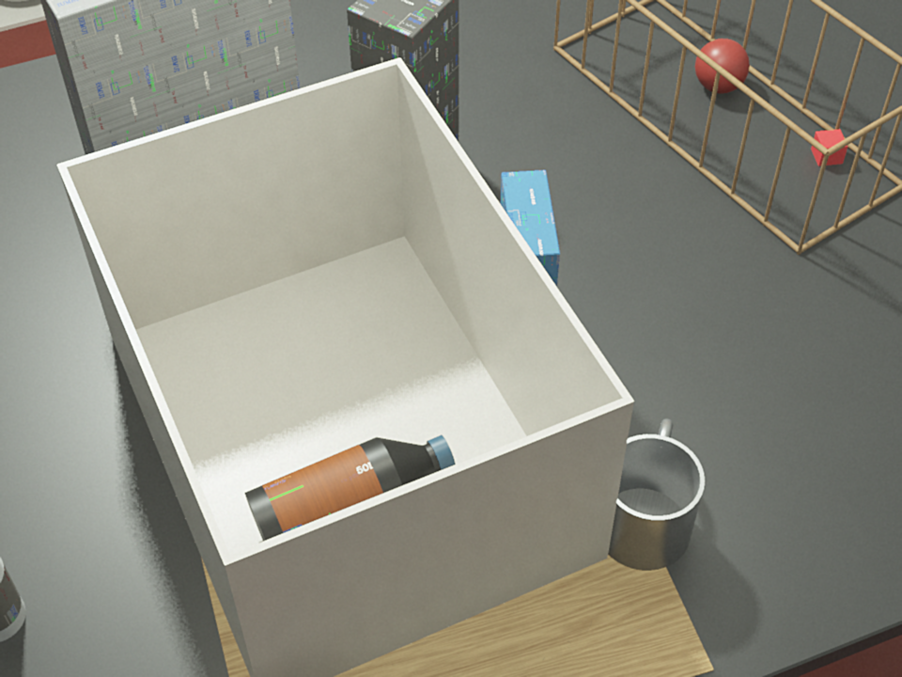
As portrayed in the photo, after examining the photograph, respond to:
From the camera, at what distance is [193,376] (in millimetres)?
1250

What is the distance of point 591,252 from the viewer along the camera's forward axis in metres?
1.347

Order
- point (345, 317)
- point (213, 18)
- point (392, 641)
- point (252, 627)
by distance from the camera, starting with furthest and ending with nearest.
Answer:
point (345, 317), point (213, 18), point (392, 641), point (252, 627)

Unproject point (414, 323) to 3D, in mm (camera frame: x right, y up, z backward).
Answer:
(-34, 13, -1287)

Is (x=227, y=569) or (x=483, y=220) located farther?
(x=483, y=220)

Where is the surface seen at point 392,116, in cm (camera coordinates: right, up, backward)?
(-5.2, 19.6, -122.8)

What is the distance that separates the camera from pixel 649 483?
1.166 metres

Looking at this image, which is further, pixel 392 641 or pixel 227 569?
pixel 392 641

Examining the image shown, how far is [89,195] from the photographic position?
1141mm

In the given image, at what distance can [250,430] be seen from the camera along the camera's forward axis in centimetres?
121.3

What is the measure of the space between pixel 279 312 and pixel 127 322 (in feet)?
0.972

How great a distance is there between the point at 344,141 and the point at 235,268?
6.38 inches

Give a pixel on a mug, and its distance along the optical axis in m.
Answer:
(656,492), 1.171 m

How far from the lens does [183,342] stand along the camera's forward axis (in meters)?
1.274

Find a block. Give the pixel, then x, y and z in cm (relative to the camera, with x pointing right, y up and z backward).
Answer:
[828, 142], at (38.1, 19.8, -140.4)

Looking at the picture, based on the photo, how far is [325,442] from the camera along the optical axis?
1.205 meters

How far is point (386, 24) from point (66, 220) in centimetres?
38.6

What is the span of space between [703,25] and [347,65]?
40.2cm

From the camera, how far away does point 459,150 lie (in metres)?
1.118
